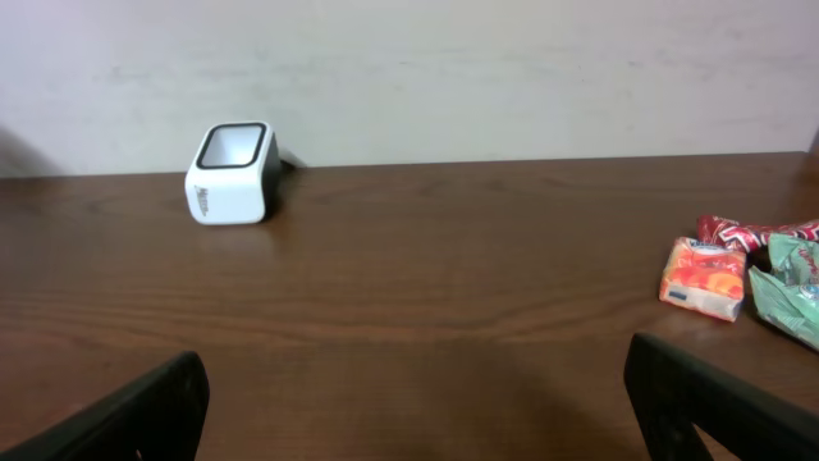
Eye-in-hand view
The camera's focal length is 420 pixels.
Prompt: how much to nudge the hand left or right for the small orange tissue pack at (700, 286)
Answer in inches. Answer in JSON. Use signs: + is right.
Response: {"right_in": 9.1}

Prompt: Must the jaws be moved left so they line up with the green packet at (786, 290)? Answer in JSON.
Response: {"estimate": false}

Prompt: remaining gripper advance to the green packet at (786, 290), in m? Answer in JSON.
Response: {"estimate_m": 0.179}

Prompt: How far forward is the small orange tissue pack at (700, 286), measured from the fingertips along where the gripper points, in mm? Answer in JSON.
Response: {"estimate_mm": 207}

